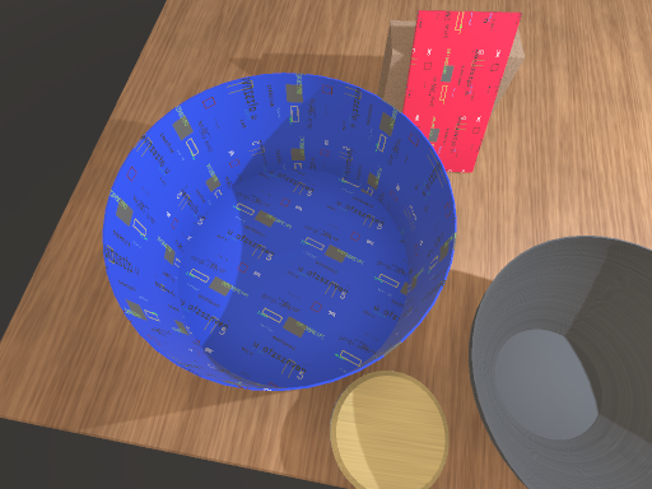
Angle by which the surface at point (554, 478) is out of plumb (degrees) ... 33
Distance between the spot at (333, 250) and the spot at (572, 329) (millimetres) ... 213
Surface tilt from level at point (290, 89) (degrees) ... 88
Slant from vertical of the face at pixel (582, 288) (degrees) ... 32
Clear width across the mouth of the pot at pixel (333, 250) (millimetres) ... 217
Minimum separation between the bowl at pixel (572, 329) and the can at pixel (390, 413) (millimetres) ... 28
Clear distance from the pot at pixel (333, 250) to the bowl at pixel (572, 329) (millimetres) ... 31
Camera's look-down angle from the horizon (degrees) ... 68
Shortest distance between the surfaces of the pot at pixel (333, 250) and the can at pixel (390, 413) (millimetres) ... 6
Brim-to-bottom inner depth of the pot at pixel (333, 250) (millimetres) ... 117
